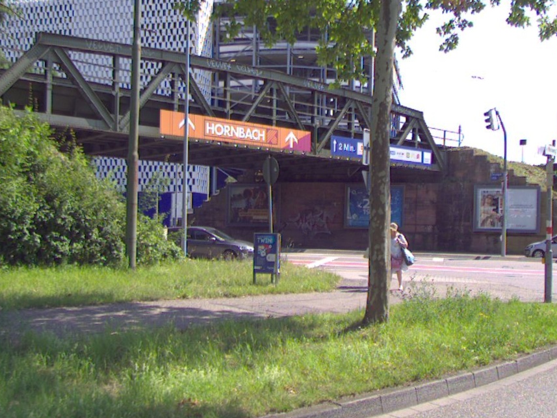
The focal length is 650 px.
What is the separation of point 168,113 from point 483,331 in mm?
22478

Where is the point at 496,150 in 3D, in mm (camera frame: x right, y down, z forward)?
(14546, -3719, 43550)

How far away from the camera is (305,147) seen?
33565 millimetres

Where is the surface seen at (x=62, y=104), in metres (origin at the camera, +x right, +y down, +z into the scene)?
(-8.95, -4.15, 26.68)

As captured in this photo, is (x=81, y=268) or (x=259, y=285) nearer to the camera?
(x=259, y=285)

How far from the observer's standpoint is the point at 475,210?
40988 millimetres

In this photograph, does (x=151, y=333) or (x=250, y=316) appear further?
(x=250, y=316)

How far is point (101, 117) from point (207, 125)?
196 inches

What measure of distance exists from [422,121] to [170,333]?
114 ft

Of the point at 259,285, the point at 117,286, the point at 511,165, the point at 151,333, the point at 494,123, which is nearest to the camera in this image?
the point at 151,333

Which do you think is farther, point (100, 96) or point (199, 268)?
point (100, 96)

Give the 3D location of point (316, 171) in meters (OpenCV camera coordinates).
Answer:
(2.62, -2.50, 44.71)

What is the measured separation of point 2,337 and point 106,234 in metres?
9.96

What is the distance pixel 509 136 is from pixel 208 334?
28.7 m

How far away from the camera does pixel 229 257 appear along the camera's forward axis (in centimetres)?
2068

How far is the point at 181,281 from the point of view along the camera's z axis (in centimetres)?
1429

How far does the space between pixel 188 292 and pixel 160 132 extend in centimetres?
1709

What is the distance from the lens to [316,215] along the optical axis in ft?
143

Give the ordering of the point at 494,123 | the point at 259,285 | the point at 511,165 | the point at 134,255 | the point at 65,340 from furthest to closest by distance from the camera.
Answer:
the point at 511,165 > the point at 494,123 > the point at 134,255 > the point at 259,285 > the point at 65,340

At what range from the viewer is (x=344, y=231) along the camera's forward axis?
4278 centimetres

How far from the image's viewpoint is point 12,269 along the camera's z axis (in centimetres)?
1451

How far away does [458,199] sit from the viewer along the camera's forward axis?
41301mm

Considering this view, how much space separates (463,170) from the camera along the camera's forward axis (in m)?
41.8
